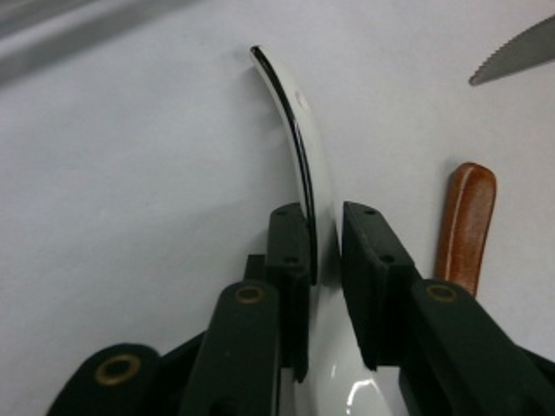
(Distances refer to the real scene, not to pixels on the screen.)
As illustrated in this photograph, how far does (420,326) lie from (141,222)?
0.07m

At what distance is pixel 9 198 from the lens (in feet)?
0.31

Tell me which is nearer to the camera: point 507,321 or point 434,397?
point 434,397

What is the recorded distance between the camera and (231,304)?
0.06m

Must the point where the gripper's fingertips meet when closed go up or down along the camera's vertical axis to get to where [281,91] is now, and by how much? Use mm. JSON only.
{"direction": "up", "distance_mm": 43}

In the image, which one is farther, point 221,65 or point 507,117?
point 507,117

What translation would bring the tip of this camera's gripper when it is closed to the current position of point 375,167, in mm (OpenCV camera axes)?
(18, -21, 9)

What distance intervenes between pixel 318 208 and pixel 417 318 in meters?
0.04

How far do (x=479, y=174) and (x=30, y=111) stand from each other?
0.13 meters

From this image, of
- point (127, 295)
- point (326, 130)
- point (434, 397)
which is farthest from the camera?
point (326, 130)

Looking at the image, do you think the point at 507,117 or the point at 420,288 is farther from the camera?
the point at 507,117

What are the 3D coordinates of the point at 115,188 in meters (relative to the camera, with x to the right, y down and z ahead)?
(-0.043, -0.005, 0.100)

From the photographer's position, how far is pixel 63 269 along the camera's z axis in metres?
0.10

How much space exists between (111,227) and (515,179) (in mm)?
139

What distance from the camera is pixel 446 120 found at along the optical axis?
132mm

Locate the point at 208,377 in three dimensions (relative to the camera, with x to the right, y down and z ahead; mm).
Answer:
(-9, 23, 50)

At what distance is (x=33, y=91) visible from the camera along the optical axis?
0.10m

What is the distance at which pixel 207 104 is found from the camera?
0.360 ft

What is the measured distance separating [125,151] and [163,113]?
0.049 feet

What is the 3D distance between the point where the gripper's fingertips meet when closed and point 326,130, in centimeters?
3.3

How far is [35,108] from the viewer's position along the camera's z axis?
0.10 meters

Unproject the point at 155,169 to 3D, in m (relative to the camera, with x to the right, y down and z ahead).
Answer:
(-0.033, -0.011, 0.104)

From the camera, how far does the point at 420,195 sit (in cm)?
12.5

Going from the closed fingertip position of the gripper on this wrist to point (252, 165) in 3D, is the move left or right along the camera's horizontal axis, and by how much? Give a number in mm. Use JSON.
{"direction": "left", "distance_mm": 21}

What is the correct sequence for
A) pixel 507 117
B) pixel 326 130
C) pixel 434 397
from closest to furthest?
pixel 434 397, pixel 326 130, pixel 507 117

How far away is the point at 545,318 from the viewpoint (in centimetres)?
13.3

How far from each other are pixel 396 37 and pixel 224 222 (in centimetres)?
8.9
